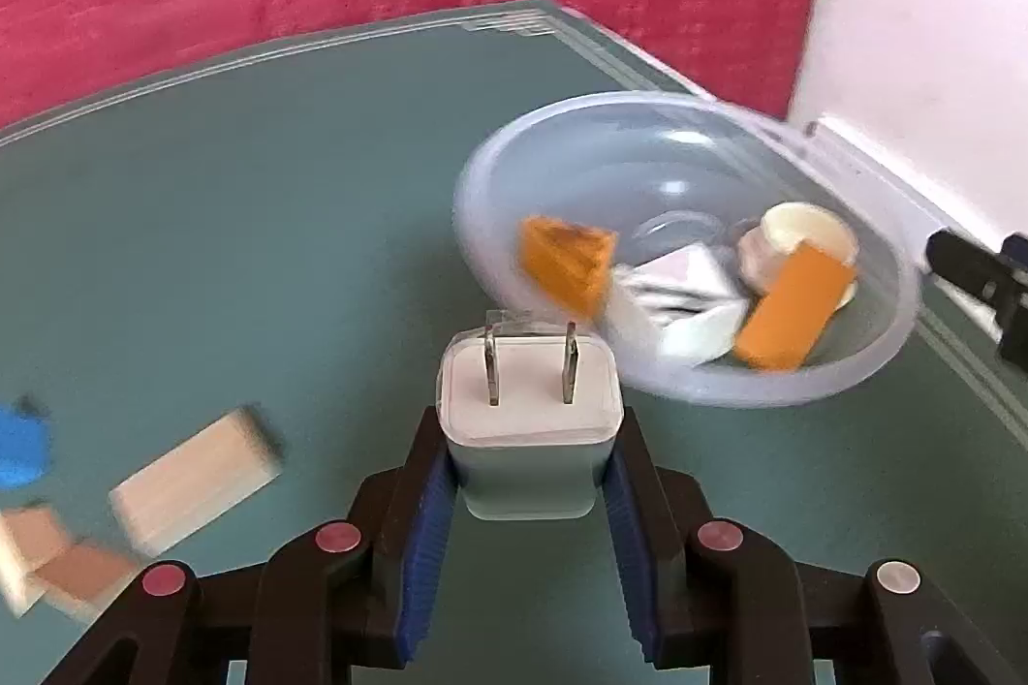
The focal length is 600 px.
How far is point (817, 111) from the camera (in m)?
0.916
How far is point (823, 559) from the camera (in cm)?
17.7
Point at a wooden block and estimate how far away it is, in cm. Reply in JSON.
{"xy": [198, 477], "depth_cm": 17.4}
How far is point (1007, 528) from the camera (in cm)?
17.7
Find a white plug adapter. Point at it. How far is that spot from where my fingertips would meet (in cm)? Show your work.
Where the fingertips would meet: at (534, 422), depth ≈ 13.1 cm
White plug adapter: at (528, 406), depth ≈ 9.9 cm
Forward = object depth - fingertip depth = 9.9 - 13.1 = -3.2 cm
Right of the fingertips ≈ -0.1 cm
Down from the fingertips ≈ -1.1 cm
Straight-line distance = √(forward² + right² + down²) = √((-3.2)² + (-0.1)² + (-1.1)²) = 3.4 cm
